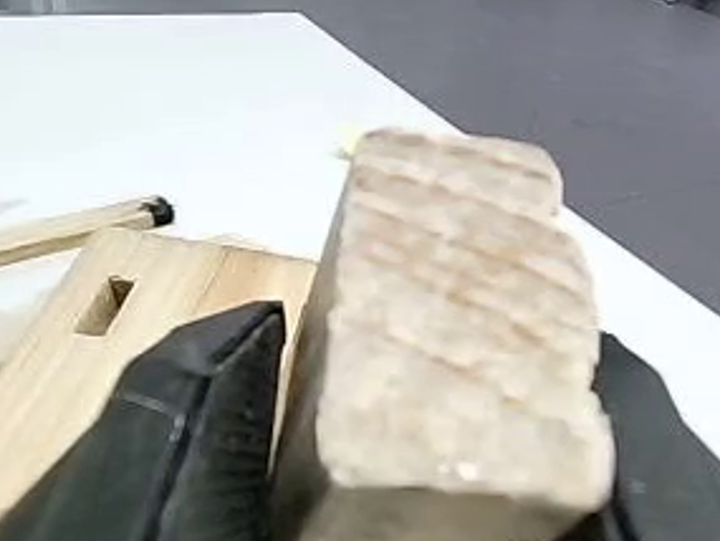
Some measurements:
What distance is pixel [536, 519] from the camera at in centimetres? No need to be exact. 6 centimetres
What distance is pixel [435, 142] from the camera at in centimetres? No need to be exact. 9 centimetres
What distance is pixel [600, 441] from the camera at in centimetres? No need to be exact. 6 centimetres
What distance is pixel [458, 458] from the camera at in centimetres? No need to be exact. 6 centimetres
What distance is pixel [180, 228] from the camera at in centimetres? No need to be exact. 49 centimetres
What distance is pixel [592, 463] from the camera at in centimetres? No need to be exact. 6 centimetres
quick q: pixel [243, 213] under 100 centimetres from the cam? yes
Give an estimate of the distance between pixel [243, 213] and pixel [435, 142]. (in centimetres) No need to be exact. 44 centimetres
